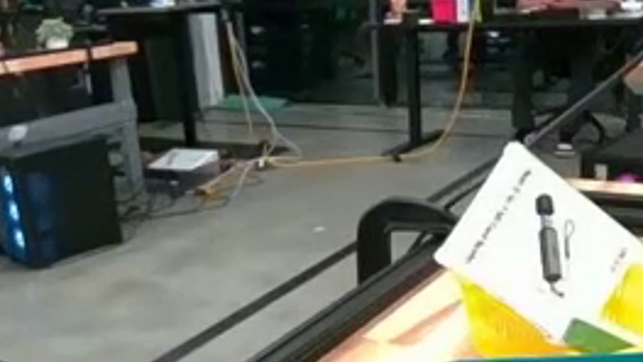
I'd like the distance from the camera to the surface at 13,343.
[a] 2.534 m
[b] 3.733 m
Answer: [a]
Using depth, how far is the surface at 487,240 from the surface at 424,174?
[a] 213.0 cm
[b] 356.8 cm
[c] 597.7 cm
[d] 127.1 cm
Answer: [b]
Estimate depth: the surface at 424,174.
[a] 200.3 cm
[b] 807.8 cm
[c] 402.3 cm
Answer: [c]
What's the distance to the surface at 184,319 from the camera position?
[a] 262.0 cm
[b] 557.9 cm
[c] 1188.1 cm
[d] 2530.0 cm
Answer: [a]
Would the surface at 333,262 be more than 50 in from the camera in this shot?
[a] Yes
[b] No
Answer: [a]
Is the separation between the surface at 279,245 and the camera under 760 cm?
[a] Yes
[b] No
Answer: [a]
